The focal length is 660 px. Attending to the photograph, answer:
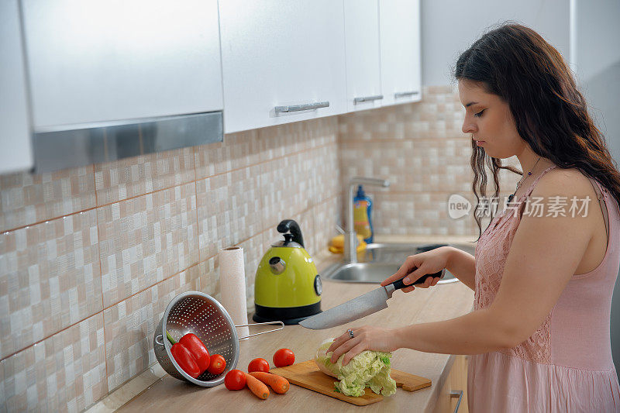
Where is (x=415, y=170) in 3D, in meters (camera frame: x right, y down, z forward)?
(0.49, -0.17, 3.07)

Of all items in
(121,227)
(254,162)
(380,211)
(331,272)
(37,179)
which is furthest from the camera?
(380,211)

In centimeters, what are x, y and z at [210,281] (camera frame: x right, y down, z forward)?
(-29, 22, 190)

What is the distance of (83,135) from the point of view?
33.5 inches

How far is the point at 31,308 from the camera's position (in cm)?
124

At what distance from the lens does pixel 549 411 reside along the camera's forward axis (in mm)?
1457

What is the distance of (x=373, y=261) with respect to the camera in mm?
2850

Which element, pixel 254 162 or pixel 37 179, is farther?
pixel 254 162

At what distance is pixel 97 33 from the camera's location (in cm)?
91

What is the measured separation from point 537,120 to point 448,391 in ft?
2.71

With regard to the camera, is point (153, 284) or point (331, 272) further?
point (331, 272)

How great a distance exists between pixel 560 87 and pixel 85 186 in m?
1.00

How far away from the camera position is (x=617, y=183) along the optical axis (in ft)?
4.43

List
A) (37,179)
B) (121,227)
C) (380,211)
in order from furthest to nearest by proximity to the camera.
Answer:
(380,211) → (121,227) → (37,179)

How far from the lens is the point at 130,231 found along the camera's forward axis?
153 cm

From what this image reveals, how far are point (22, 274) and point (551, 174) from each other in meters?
1.04

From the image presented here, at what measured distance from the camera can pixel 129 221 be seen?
1.52 metres

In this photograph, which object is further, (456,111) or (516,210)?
(456,111)

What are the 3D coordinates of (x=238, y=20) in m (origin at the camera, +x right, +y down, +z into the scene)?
(-0.14, -0.36, 1.30)

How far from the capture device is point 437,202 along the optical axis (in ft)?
10.1

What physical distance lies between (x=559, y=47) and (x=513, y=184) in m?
0.61

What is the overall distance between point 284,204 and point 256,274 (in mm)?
525

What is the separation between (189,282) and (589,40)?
2052mm
